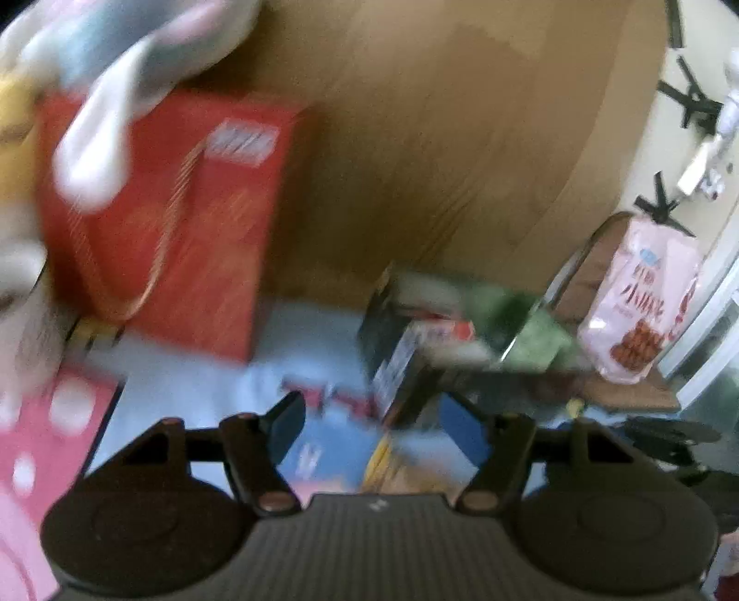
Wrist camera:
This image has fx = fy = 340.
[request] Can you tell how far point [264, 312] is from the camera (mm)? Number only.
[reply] 288
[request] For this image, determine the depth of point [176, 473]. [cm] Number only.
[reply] 6.0
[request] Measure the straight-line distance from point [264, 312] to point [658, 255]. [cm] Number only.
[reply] 48.5
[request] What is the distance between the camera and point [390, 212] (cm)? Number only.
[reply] 33.1
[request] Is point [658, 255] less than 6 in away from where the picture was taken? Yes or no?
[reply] No
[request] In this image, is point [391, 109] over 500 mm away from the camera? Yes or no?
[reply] No
